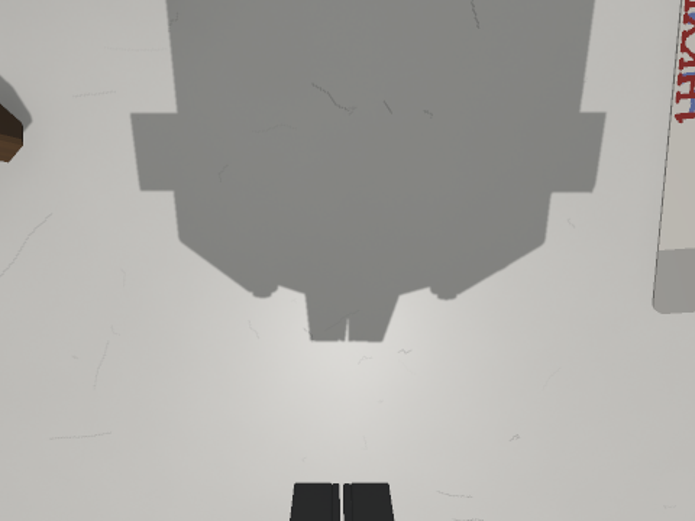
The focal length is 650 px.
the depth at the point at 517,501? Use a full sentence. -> In this image, the depth of the point at 517,501 is roughly 19.7cm.
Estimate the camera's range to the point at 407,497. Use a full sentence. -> The z-distance from the camera to the point at 407,497 is 19.7cm.
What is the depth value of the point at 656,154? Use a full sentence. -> The point at 656,154 is at a depth of 15.9cm.
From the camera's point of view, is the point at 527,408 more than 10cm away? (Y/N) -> Y.
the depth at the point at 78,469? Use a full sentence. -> Along the camera's viewing axis, the point at 78,469 is 19.5cm out.
